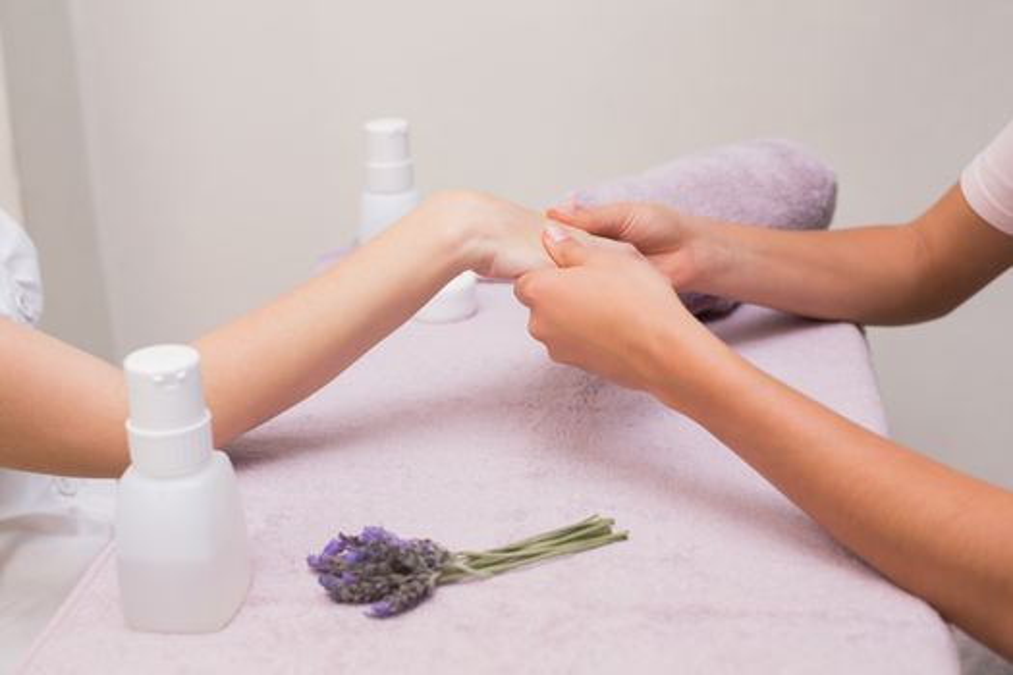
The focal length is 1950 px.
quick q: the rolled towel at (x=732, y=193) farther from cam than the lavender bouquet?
yes
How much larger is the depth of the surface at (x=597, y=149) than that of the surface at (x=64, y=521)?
0.66 m
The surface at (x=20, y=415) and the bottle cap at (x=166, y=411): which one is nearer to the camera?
the bottle cap at (x=166, y=411)
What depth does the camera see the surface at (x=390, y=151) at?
1.55 m
